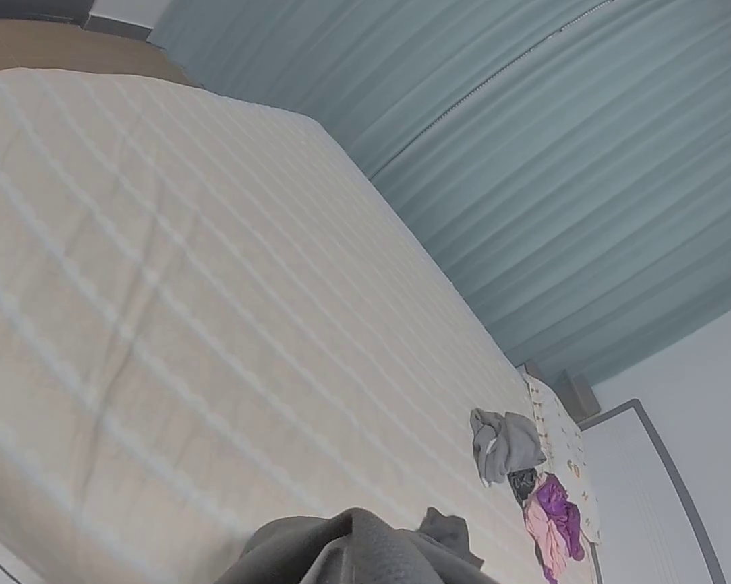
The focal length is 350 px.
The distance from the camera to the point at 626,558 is 33.2 inches.
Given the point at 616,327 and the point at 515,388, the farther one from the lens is the point at 616,327.
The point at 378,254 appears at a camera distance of 38.5 inches.
